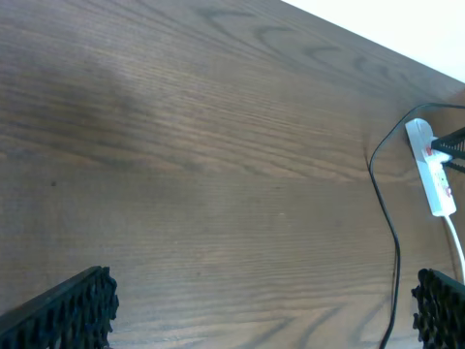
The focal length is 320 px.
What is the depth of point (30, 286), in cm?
25.6
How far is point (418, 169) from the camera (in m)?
0.654
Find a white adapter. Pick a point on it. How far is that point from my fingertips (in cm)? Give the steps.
Where the fingertips would meet: pixel (270, 286), depth ≈ 9.5 cm
White adapter: pixel (430, 159), depth ≈ 63.2 cm
Forward = object depth − fingertip depth = 63.2 − 9.5 = 53.7 cm
Right of the fingertips ≈ 31.8 cm
Down from the fingertips ≈ -6.5 cm
Distance = √(forward² + right² + down²) = √(53.7² + 31.8² + (-6.5)²) = 62.7 cm
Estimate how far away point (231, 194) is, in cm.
38.9
